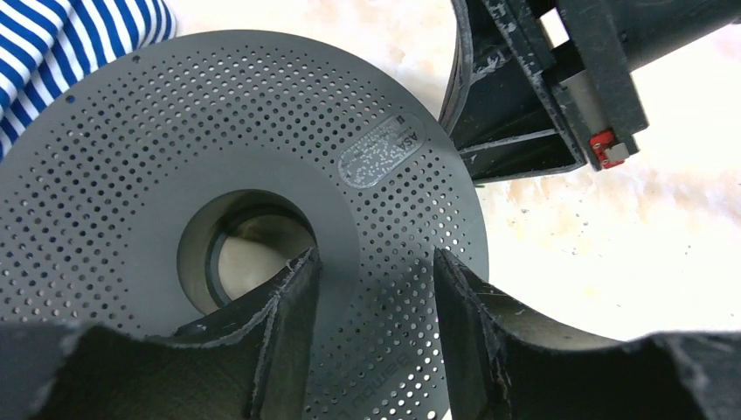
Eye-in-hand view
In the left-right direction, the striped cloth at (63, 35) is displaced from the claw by 15.8 centimetres to the left.
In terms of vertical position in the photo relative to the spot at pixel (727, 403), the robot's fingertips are further up.
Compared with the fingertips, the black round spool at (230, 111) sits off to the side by 6.1 centimetres to the left.
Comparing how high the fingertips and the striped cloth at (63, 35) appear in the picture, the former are lower.
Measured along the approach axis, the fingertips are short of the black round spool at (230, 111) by 5.2 centimetres.
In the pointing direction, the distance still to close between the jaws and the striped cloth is 10.7 centimetres.
